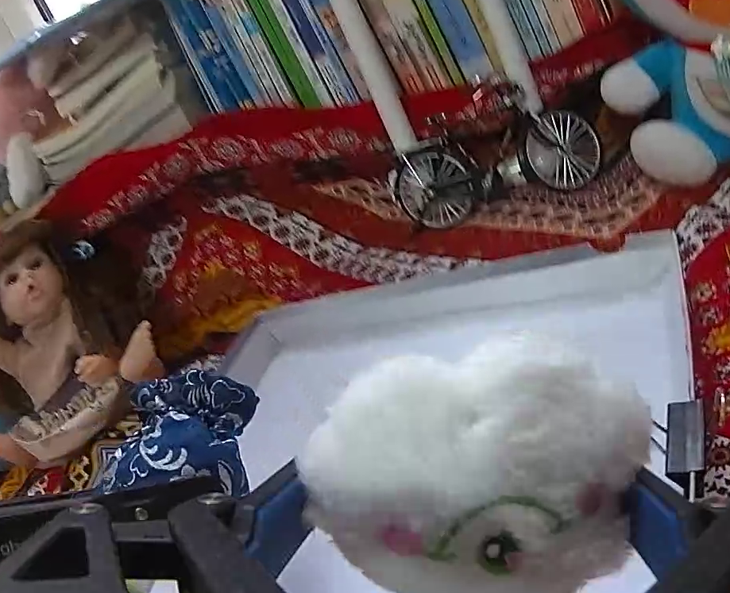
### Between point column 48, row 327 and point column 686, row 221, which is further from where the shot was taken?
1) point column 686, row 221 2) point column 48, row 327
2

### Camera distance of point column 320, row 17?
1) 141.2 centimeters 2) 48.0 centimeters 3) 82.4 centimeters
2

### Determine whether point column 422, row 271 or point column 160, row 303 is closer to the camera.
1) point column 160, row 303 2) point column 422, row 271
2

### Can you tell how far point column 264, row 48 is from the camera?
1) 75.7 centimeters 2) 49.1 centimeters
2

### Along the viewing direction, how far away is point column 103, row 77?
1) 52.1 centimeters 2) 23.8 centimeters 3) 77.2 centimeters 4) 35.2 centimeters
1

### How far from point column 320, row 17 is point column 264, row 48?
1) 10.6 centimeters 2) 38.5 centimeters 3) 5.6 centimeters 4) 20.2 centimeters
3

